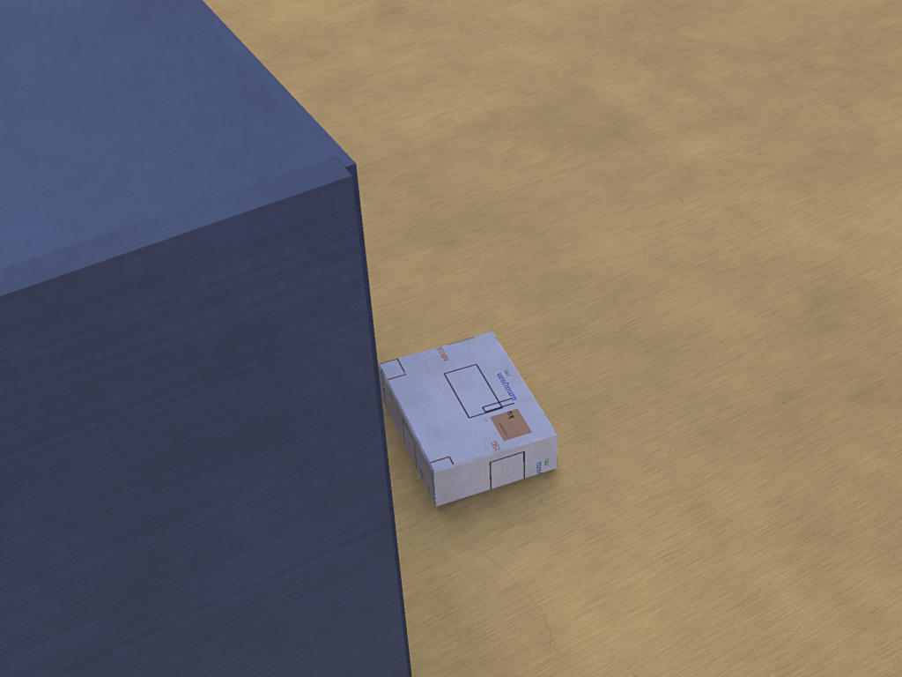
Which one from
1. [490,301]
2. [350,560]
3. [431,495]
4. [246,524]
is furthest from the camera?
[490,301]

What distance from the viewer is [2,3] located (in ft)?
1.273

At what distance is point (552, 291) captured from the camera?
2.065 ft

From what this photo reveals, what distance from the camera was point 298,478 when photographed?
14.22 inches

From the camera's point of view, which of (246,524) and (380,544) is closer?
(246,524)

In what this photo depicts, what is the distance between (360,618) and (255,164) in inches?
6.69

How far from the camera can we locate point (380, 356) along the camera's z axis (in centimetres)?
59.8

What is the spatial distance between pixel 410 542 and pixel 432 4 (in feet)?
1.549

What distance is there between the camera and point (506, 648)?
473 millimetres

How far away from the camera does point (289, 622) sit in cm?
39.7

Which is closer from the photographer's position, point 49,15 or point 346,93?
point 49,15

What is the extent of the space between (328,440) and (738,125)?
0.455 metres

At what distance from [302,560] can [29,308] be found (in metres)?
0.133

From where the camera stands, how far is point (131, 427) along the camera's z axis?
1.047 ft

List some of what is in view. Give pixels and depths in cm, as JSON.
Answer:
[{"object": "box", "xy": [467, 418], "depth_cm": 53.4}]

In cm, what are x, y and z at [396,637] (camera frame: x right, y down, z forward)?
(-1.9, 10.3, 43.2)

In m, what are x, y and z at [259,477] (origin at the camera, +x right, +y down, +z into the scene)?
(-0.054, 0.039, 0.353)

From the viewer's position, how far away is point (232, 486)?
13.76 inches
